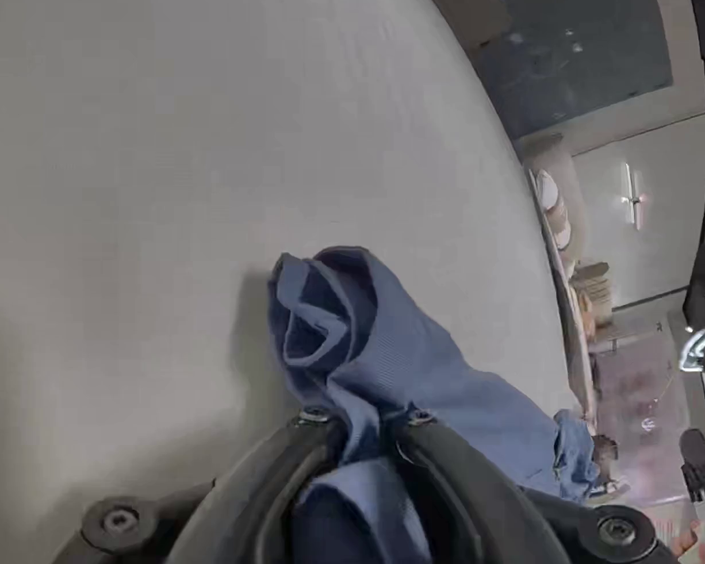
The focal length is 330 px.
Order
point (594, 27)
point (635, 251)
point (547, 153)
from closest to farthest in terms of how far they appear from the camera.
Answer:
point (594, 27)
point (547, 153)
point (635, 251)

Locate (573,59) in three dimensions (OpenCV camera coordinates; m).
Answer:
(1.899, -1.929, 1.953)

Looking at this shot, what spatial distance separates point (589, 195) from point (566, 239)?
70.8 cm

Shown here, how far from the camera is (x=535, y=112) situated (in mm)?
2501

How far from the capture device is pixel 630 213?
3026 millimetres

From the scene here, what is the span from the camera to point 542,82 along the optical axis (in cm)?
223.7

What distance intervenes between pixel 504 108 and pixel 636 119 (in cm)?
145.7

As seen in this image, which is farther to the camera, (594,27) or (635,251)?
(635,251)

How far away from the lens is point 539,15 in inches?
69.01

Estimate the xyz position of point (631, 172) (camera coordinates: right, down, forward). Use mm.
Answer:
(3099, -1182, 2614)

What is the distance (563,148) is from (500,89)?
84.8cm

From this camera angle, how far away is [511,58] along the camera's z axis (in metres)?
2.160

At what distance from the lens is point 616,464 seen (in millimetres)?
5035

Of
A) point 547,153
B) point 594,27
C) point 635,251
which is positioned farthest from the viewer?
point 635,251

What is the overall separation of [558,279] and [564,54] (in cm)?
198.9

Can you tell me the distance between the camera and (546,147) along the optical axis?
2593 mm

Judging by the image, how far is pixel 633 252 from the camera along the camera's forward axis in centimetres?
349.9

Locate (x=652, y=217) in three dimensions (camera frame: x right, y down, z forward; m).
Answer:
(3.859, -0.770, 2.955)

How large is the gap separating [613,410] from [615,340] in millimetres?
1691

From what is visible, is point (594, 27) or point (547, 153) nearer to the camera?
point (594, 27)

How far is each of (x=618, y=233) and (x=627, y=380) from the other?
425.8 cm

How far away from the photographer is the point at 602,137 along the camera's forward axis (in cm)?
243.8
